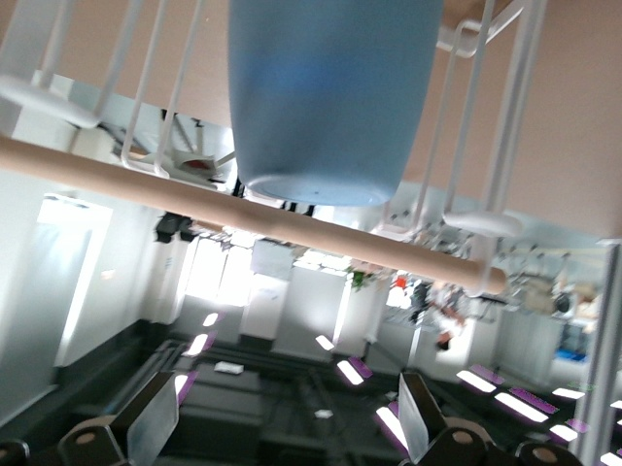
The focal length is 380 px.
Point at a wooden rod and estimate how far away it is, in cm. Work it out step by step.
Location: (194, 200)
Edge pixels: (235, 228), (242, 200)
Size in pixels = √((242 − 235)² + (228 − 200)²) = 29 px
True size ≈ 1.2 cm
Depth = focal length × true size ÷ size in pixels = 380 × 1.2 ÷ 29 = 15.7 cm
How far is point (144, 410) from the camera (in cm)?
12.1
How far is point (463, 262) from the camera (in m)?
0.18
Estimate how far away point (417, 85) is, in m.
0.15
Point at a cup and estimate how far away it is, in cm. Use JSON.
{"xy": [327, 97], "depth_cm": 13.3}
